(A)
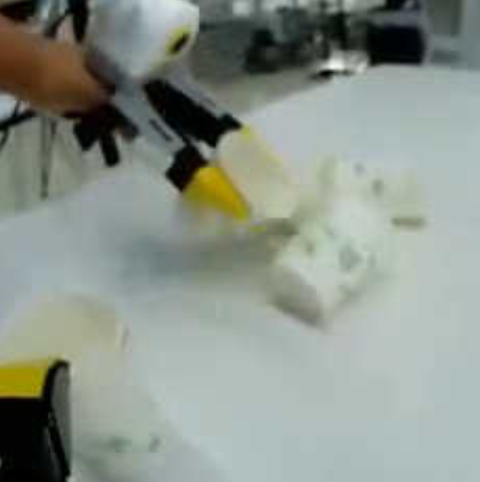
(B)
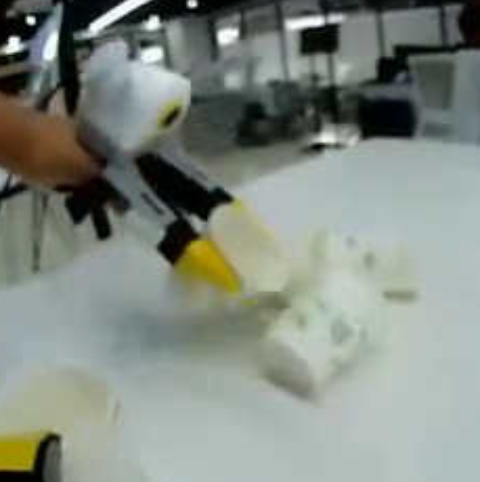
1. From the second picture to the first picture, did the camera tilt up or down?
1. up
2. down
2.
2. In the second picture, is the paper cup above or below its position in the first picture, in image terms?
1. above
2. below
2.
